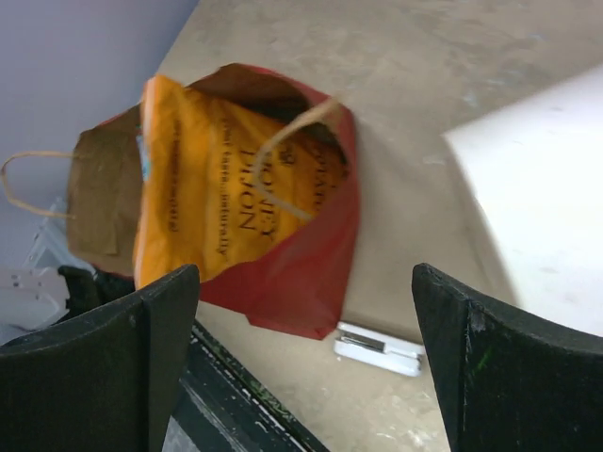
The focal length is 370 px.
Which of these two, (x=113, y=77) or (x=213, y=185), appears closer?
(x=213, y=185)

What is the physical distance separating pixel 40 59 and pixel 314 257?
22.85 inches

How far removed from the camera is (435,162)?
18.28 inches

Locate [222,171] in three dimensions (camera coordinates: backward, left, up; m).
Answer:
(-0.319, 0.073, 0.051)

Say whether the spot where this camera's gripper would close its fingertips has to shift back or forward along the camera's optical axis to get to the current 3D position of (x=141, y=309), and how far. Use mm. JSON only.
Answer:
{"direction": "back", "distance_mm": 52}

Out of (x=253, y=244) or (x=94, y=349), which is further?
(x=253, y=244)

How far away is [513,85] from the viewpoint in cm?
44.4

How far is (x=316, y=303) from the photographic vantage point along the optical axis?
383mm

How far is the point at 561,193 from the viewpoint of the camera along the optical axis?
0.19 meters

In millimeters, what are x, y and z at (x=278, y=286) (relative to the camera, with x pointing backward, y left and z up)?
(-308, 24, -46)

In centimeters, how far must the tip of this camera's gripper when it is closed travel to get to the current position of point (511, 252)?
11.5

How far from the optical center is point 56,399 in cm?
6.5

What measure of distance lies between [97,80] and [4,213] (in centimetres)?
29.3

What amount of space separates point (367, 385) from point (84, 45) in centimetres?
68.9

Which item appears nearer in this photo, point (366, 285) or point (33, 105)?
point (366, 285)

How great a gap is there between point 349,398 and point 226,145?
334 millimetres

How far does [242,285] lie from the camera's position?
0.29 m

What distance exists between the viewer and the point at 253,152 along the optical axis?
1.135 ft

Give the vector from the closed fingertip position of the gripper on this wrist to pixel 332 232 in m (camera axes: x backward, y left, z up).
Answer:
(-0.170, -0.022, 0.015)

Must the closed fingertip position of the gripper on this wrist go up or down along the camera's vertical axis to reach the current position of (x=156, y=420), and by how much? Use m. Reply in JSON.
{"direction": "down", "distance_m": 0.039}

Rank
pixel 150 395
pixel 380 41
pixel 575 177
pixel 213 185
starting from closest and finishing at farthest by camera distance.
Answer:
pixel 150 395, pixel 575 177, pixel 213 185, pixel 380 41

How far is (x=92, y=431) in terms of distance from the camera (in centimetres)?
7.7

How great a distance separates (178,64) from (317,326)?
1.765ft

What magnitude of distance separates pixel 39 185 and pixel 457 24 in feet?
2.47

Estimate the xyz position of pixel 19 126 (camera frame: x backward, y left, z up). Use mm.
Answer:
(-602, 476, 172)

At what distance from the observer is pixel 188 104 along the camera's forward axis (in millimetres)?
307

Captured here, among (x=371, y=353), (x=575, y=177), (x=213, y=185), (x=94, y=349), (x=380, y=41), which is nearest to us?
(x=94, y=349)
